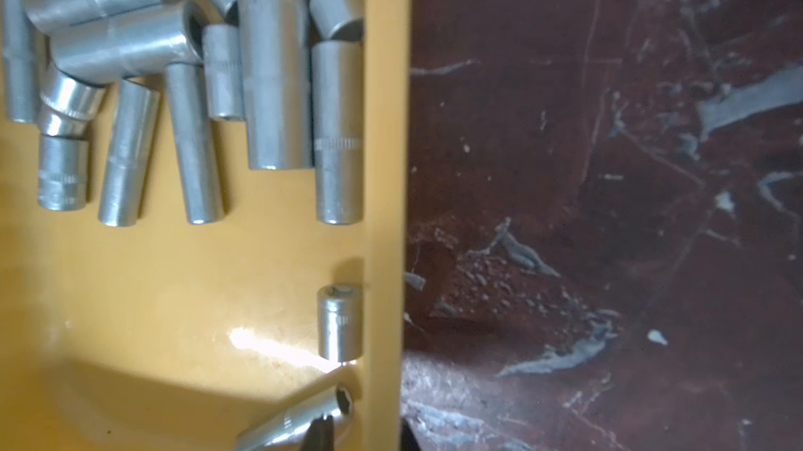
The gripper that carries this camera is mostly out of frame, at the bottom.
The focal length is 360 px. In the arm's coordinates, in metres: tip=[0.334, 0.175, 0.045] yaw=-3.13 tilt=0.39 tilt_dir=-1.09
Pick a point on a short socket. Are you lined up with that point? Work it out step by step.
Short socket: at (339, 325)
Where the gripper would land: (377, 375)
Offset right in the picture ≈ -0.010 m
Offset up in the picture ≈ 0.021 m
Picture right, in the arm's axes = (cos(yaw), sin(yaw)) = (cos(-3.13), sin(-3.13)) = (-1.000, -0.012)
Picture up, in the arm's axes = (-sin(yaw), cos(yaw)) = (0.012, -1.000)
Move = offset right × picture right + offset up × picture up = -0.010 × (-1.000, -0.012) + 0.021 × (0.012, -1.000) = (0.010, -0.021) m
New position = tip + move = (0.334, 0.175) + (0.010, -0.021) = (0.344, 0.154) m
Length of the move = √(0.010² + (-0.021)²) = 0.023 m
Lined up (within 0.02 m)? 0.023 ≥ 0.02, so no
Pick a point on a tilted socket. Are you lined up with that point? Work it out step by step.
Tilted socket: at (269, 440)
Where the gripper would land: (377, 375)
Offset right in the picture ≈ -0.038 m
Offset up in the picture ≈ -0.024 m
Picture right, in the arm's axes = (cos(yaw), sin(yaw)) = (cos(-3.13), sin(-3.13)) = (-1.000, -0.012)
Picture up, in the arm's axes = (-sin(yaw), cos(yaw)) = (0.012, -1.000)
Move = offset right × picture right + offset up × picture up = -0.038 × (-1.000, -0.012) + (-0.024) × (0.012, -1.000) = (0.038, 0.024) m
New position = tip + move = (0.334, 0.175) + (0.038, 0.024) = (0.372, 0.199) m
Length of the move = √(0.038² + 0.024²) = 0.045 m
Lined up (within 0.02 m)? 0.045 ≥ 0.02, so no
